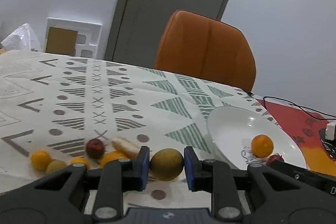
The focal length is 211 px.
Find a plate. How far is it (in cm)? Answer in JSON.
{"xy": [229, 128], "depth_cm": 38.0}
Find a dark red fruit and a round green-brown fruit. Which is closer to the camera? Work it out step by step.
Dark red fruit: pixel (95, 147), depth ≈ 23.9 cm
Round green-brown fruit: pixel (166, 164), depth ≈ 12.8 cm
Compare the depths: 12.8 < 23.9
Closer: round green-brown fruit
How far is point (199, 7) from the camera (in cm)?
163.2
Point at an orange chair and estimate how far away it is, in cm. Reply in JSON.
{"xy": [205, 48], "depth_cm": 83.6}
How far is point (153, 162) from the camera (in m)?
0.130
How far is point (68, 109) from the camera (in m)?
0.298
